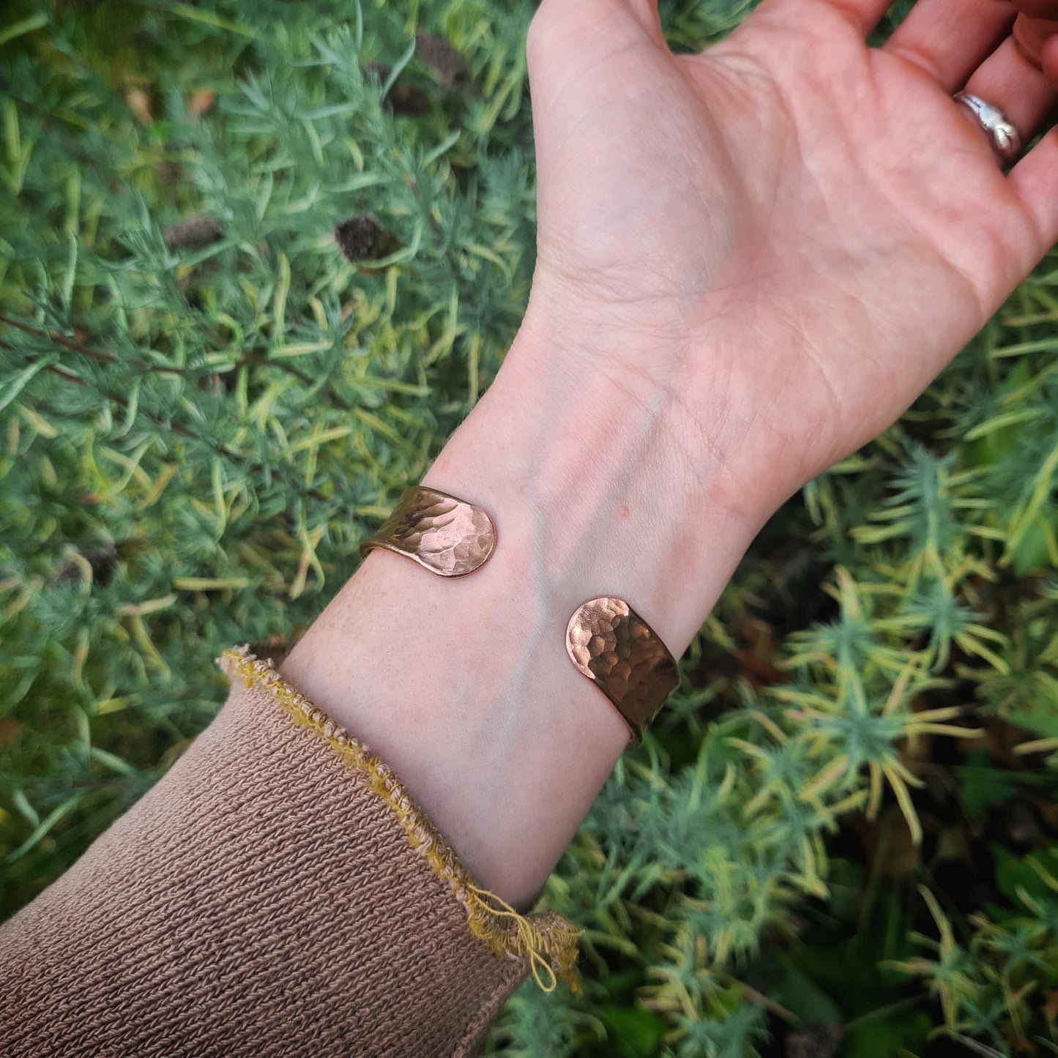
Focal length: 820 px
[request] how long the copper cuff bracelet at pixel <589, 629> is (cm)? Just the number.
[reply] 5.7
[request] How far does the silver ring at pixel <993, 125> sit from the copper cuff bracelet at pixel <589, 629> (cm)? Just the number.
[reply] 12.6
